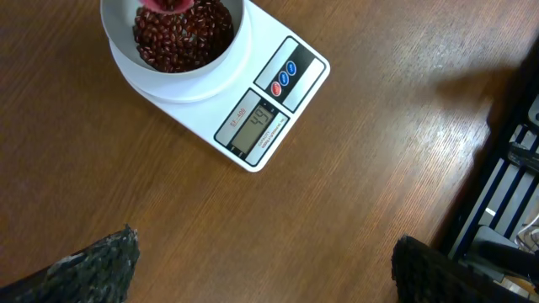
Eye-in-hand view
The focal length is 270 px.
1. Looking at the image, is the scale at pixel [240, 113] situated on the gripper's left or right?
left
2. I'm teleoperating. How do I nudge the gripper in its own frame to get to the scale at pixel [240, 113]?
3.2 cm to the left / 2.0 cm down / 21.3 cm forward
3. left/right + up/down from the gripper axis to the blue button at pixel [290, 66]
2.3 cm to the right / 2.4 cm up
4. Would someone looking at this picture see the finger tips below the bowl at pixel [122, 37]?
yes
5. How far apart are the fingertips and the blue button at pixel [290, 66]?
24.6 cm
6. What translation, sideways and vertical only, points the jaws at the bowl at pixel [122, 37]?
13.3 cm to the left / 5.7 cm up
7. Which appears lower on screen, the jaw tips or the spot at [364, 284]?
the spot at [364, 284]
